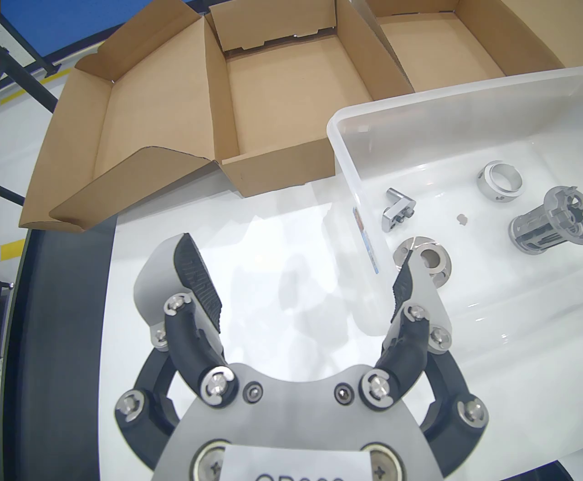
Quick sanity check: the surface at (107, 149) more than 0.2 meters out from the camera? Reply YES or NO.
YES
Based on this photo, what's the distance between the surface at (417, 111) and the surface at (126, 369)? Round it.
~0.39 meters
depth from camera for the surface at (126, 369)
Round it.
~0.22 meters
